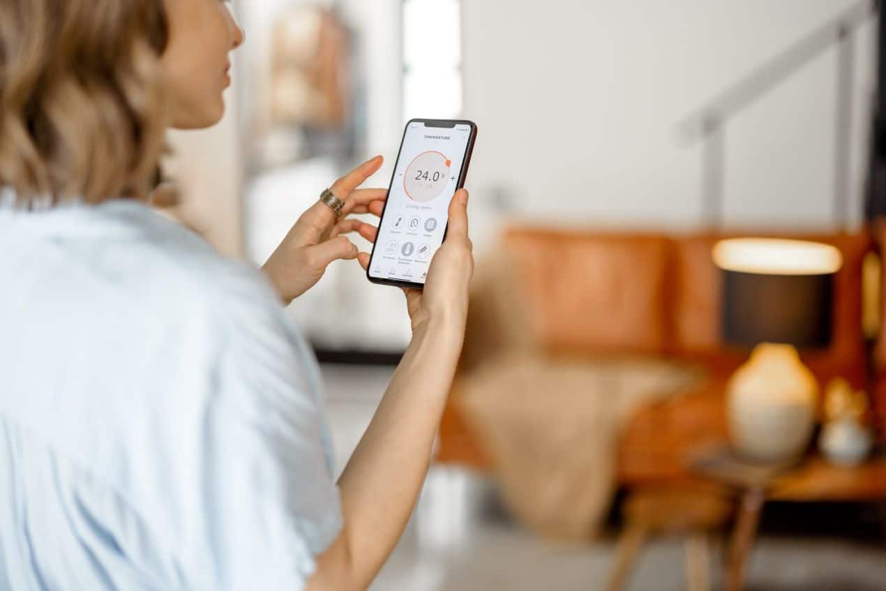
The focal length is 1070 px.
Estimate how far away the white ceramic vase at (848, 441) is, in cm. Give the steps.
Opposite edges: (818, 442), (872, 442)
Physical size ≈ 13.4 cm
Apparent size = 872 - 818 = 54 px
Depth = focal length * physical size / apparent size = 1070 * 13.4 / 54 = 265.5 cm
